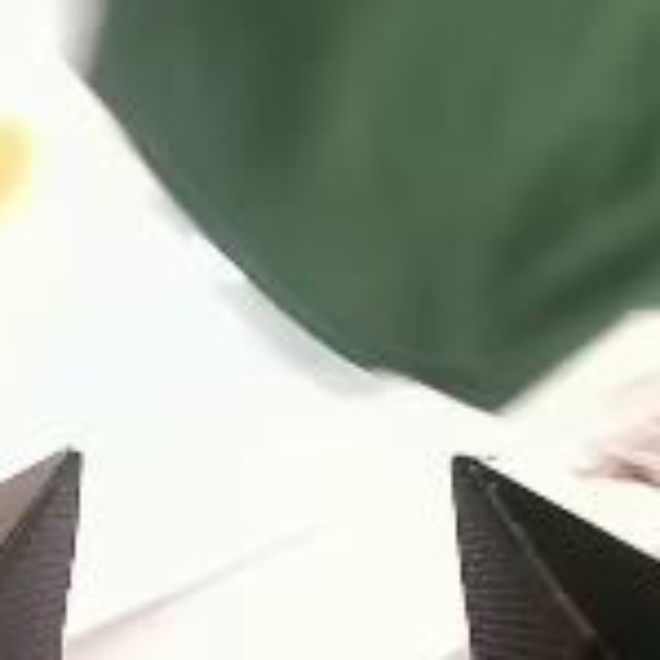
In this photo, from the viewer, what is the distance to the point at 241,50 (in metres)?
0.285

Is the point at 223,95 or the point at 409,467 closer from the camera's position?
the point at 223,95

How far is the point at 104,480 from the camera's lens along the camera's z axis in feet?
1.087

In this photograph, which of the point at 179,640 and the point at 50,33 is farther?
the point at 179,640

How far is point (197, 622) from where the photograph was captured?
389mm

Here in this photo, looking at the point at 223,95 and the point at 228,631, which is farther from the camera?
the point at 228,631

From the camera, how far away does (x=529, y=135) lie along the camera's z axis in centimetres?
35.7

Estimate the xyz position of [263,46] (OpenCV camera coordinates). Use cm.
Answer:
(-1.8, -7.7, 28.8)

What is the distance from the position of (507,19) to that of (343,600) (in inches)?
9.23

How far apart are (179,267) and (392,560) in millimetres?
184

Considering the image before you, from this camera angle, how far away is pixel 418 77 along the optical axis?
32.1 centimetres

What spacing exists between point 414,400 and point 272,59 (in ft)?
0.496

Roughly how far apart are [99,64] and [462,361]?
187 mm

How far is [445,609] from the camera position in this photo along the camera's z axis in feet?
1.561

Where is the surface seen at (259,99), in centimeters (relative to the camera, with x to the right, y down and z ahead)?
(-2.0, -6.4, 29.5)

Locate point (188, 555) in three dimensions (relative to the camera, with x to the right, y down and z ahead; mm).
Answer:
(-49, 79, 369)

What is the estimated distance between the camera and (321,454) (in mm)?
380

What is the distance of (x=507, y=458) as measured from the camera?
442 millimetres

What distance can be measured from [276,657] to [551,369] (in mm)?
159

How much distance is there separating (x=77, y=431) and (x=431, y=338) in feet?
0.436

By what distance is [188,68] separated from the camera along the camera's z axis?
27.9cm
